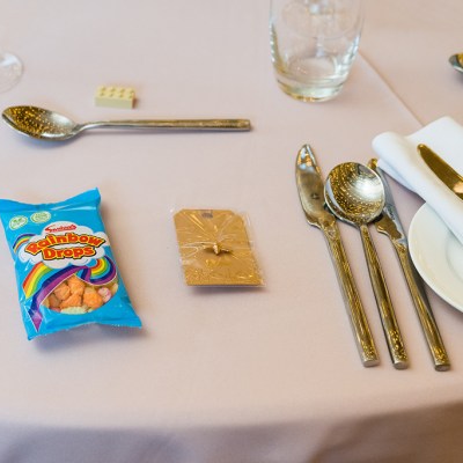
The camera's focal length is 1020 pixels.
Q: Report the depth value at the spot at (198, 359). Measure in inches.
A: 23.8
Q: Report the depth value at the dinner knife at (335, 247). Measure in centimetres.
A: 66.4
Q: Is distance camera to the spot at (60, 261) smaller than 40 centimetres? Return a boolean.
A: false
